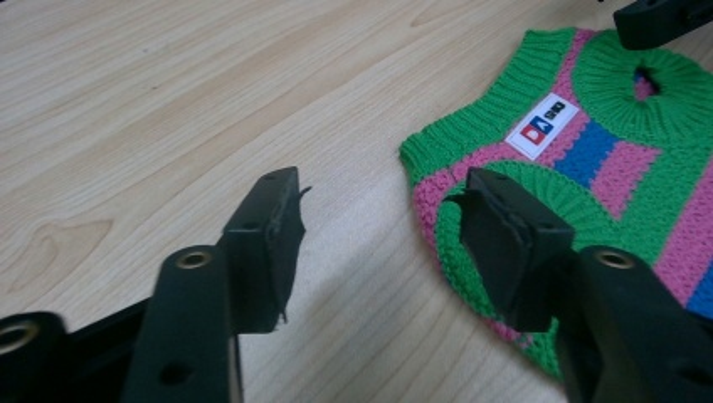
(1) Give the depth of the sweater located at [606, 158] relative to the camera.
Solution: 5.7 inches.
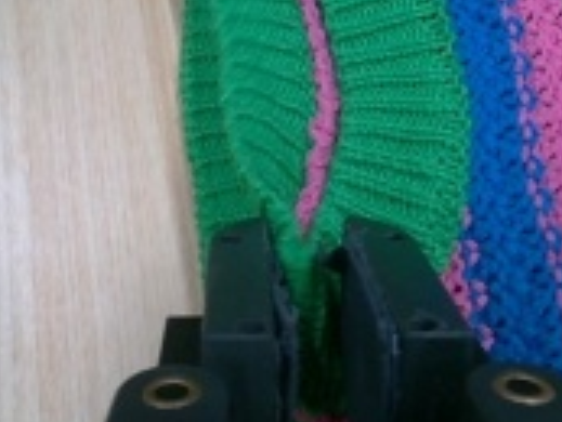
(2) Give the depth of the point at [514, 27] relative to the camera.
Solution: 5.2 inches.
